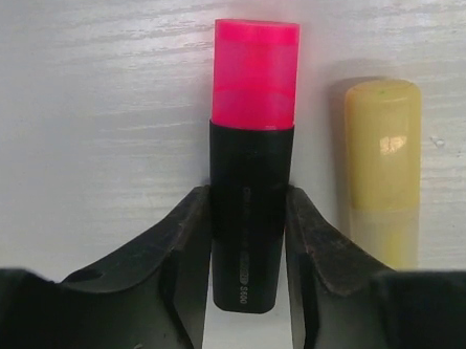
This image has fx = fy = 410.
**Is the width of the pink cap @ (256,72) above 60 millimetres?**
no

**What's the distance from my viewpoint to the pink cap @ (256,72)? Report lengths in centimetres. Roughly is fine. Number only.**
12

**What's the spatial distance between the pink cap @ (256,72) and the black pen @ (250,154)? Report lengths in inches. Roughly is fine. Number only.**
1

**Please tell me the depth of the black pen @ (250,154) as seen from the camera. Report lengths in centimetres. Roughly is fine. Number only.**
13

